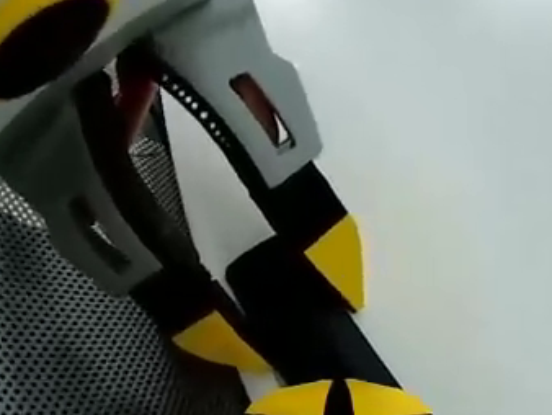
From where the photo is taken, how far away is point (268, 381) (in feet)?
0.447

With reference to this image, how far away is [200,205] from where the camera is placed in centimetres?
18.7

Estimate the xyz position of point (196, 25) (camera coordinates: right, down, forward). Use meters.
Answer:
(-0.021, -0.043, 0.074)

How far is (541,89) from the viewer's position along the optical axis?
170 mm

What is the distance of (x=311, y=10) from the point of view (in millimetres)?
252

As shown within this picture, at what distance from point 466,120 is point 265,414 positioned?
0.180 meters

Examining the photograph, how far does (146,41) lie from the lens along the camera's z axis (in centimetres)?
7.0

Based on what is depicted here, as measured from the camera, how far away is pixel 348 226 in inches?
4.45

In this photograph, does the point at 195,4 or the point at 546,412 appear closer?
the point at 195,4

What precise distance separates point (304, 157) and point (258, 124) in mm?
17

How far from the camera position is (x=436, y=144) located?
6.70 inches

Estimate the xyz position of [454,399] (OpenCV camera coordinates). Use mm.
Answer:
(73, 82, 115)

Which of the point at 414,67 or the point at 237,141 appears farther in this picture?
the point at 414,67

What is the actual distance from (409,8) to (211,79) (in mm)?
229

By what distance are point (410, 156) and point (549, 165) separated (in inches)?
3.29

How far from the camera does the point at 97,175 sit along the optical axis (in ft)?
0.271

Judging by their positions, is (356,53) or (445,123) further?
(356,53)

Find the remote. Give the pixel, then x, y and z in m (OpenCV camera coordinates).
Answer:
(317,332), at (0.015, 0.049, 0.129)
